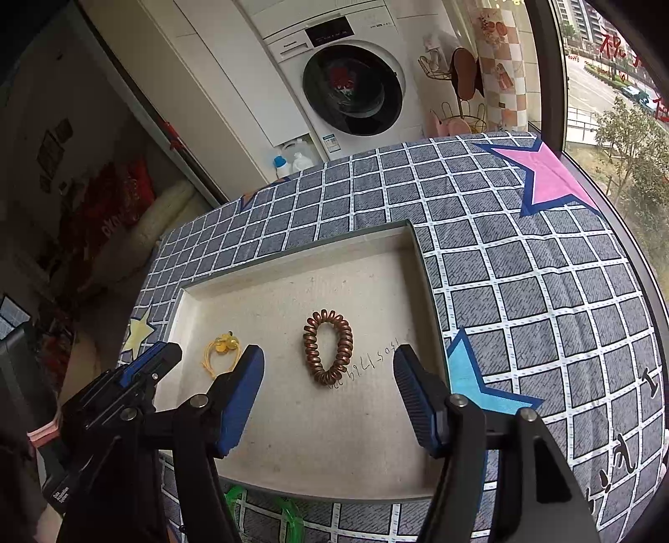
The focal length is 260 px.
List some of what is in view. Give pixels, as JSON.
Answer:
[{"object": "coil hair tie", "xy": [328, 347]}]

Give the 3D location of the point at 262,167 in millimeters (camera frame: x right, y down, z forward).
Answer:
(-318, -580, 1141)

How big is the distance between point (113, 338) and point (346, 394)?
2.088 meters

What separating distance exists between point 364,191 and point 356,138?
109.5 centimetres

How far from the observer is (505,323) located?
0.525 feet

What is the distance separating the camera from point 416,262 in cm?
21.7

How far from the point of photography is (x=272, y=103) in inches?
42.04

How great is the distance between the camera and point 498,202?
0.218 metres

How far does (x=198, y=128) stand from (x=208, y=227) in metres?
0.784

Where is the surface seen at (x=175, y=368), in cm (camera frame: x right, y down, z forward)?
(-18.3, 10.0, 26.0)

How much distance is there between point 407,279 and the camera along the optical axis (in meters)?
0.213

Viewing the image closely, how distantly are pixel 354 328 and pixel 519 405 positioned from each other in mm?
146

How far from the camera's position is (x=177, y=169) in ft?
3.785

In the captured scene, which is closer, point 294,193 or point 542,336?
point 542,336

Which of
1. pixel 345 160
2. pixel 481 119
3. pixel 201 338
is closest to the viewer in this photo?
pixel 201 338

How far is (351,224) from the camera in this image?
0.283 meters

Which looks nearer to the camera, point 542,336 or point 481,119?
point 542,336

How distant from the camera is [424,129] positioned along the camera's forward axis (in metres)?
1.082
